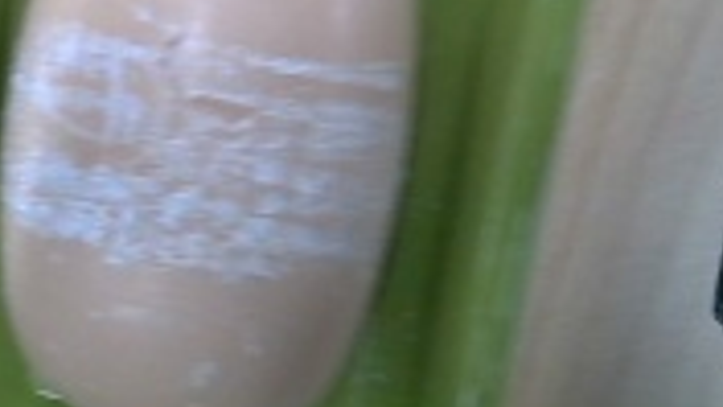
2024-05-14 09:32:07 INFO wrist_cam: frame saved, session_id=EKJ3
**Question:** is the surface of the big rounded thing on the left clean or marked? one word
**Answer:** Marked

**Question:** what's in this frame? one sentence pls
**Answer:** A blurry close-up of a rounded beige object with patchy whitish marks across it, in front of something green, with a pale beige-grey area on the right.

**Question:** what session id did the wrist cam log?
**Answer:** The logged session id is EKJ3.

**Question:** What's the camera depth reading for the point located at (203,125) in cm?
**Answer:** 11.4 centimeters

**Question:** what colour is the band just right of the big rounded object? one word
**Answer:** Green

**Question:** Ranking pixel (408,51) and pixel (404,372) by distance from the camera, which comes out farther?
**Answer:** pixel (404,372)

